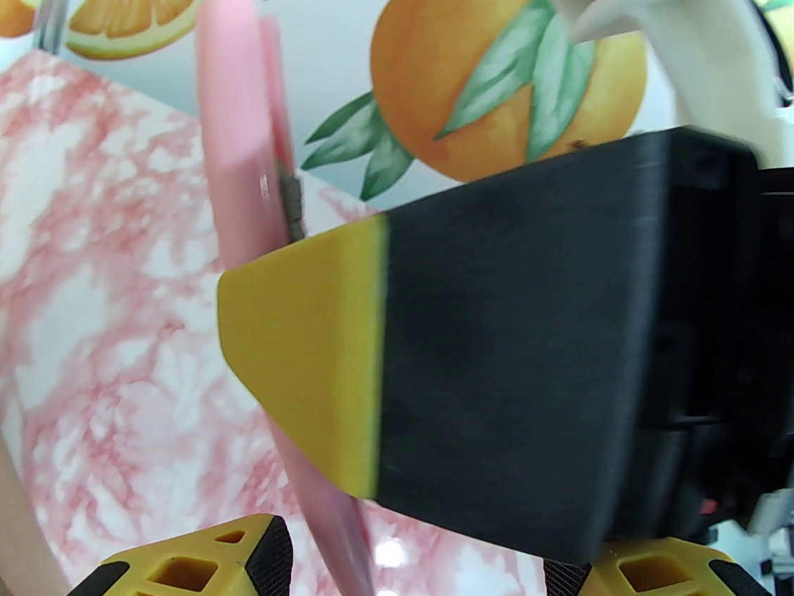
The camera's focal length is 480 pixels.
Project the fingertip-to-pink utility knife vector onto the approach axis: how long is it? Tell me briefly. 0.016 meters.
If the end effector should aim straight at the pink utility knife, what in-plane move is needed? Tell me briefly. Shift 0.021 meters left and 0.066 meters up.
